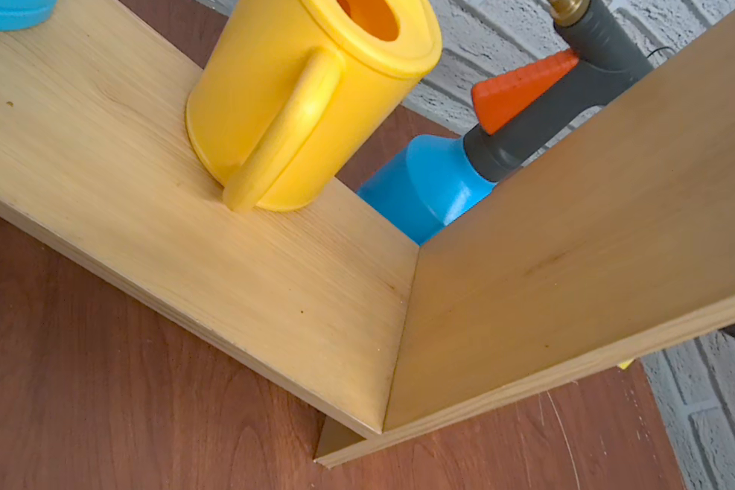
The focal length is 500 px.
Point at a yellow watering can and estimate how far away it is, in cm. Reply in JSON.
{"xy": [329, 45], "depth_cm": 21.5}
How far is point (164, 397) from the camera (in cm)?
29.7
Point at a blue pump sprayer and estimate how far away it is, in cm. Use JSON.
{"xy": [443, 172], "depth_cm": 37.3}
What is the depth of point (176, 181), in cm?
27.3
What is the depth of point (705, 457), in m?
0.672
